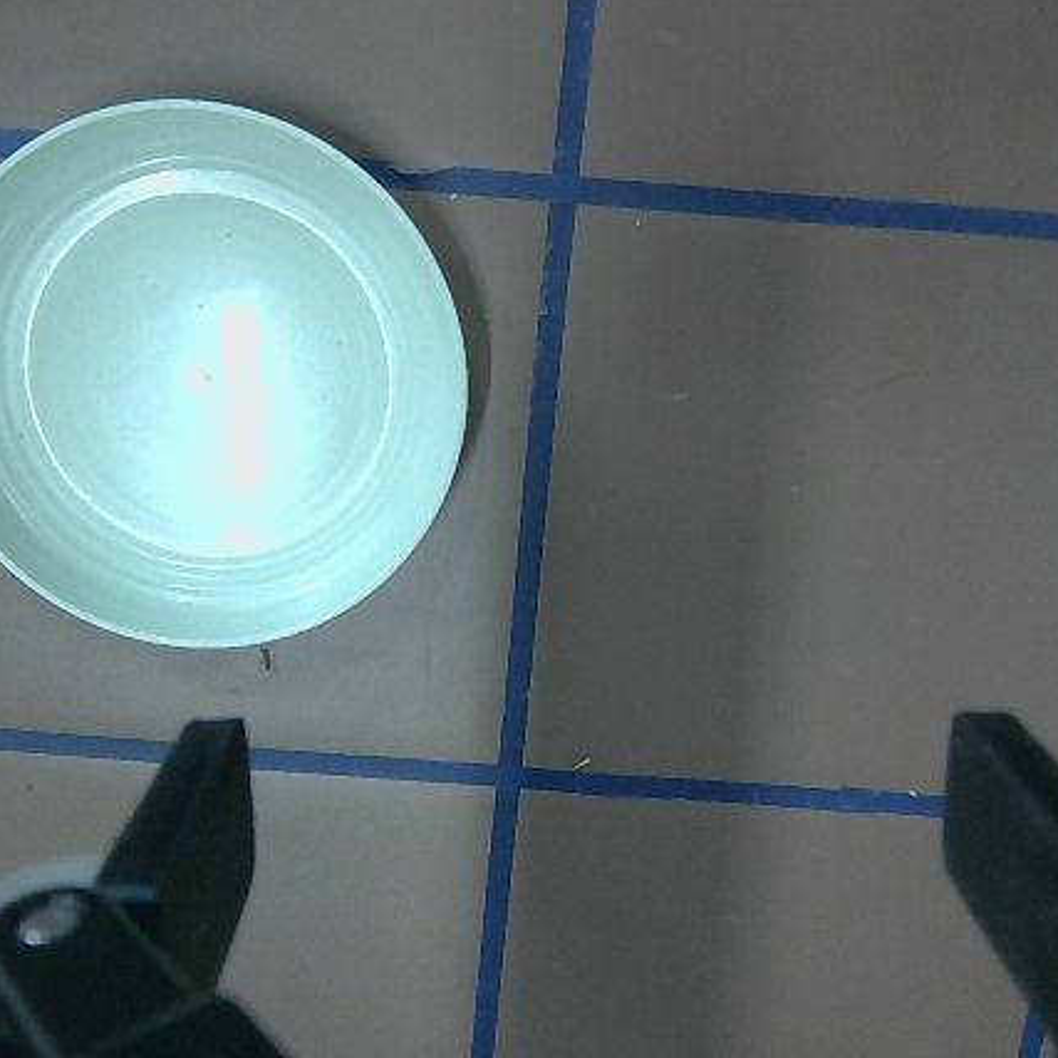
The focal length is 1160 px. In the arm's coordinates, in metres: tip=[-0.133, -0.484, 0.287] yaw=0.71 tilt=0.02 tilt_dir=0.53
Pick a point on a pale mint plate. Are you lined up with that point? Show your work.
Pale mint plate: pixel (192, 350)
Spot straight below the gripper: (548, 403)
Error right in the picture ~ -0.133 m
Error up in the picture ~ 0.023 m
Picture right, in the arm's axes = (cos(yaw), sin(yaw)) = (cos(0.71), sin(0.71)) = (0.758, 0.652)
Picture up, in the arm's axes = (-sin(yaw), cos(yaw)) = (-0.652, 0.758)
Move = error right * picture right + error up * picture up = -0.133 * (0.758, 0.652) + 0.023 * (-0.652, 0.758) = (-0.116, -0.069) m
New position = tip + move = (-0.133, -0.484) + (-0.116, -0.069) = (-0.249, -0.553) m
Length of the move = sqrt((-0.116)**2 + (-0.069)**2) = 0.135 m
Lined up (within 0.02 m)? 0.135 >= 0.02, so no
